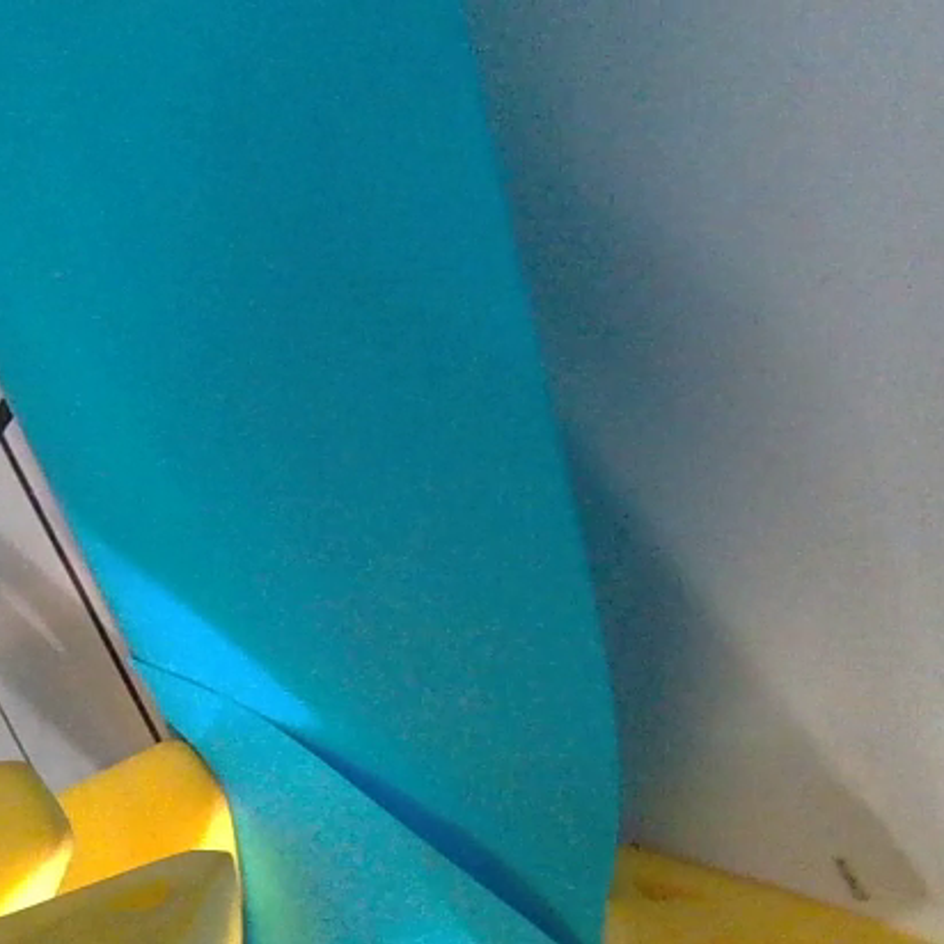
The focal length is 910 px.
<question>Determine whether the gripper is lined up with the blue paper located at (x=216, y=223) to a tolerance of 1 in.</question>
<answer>no</answer>
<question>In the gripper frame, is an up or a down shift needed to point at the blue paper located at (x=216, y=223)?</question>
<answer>up</answer>
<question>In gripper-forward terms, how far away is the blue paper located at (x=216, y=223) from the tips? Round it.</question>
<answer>around 2 cm</answer>
